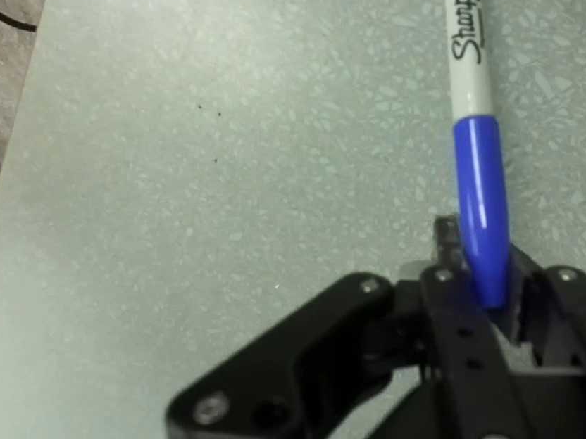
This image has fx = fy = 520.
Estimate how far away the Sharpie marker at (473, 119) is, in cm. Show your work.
Real span ≈ 1.2 cm
Edge pixels: (454, 121), (495, 118)
Span in pixels = √((495 - 454)² + (121 - 118)²) = 41 px
Depth = focal length × real span / span in pixels = 520 × 1.2 / 41 = 15.2 cm
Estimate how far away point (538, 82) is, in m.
0.178
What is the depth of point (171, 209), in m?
0.296
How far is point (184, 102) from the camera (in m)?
0.260
